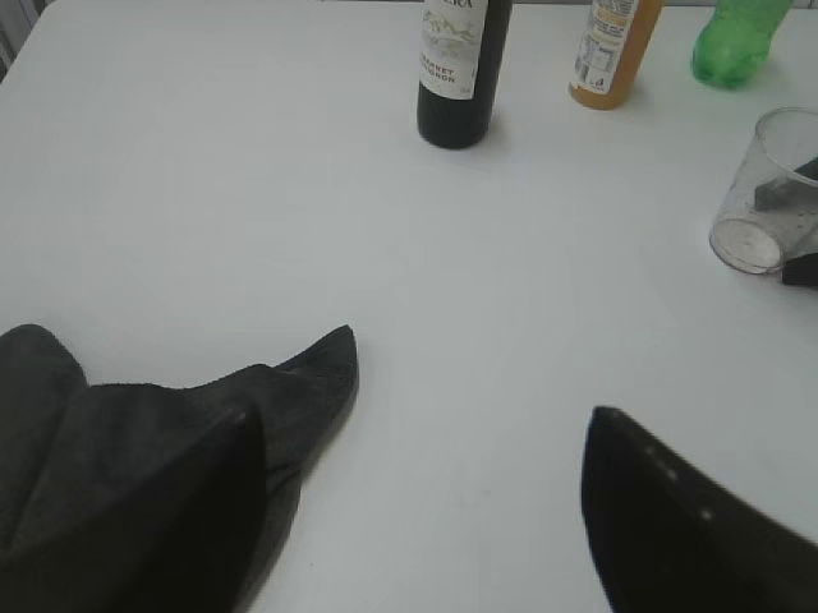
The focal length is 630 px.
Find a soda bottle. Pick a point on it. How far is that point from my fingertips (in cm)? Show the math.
Where the fingertips would meet: pixel (423, 458), depth ≈ 12.0 cm
Soda bottle: pixel (731, 51), depth ≈ 54.1 cm
Forward = object depth − fingertip depth = 54.1 − 12.0 = 42.1 cm
Right of the fingertips ≈ 27.1 cm
Down from the fingertips ≈ -23.5 cm
Total distance = √(forward² + right² + down²) = √(42.1² + 27.1² + (-23.5)²) = 55.3 cm
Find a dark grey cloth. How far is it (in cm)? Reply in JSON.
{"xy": [148, 497], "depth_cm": 8.6}
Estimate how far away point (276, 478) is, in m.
0.290
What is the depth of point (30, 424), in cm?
29.1
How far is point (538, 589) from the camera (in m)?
0.282
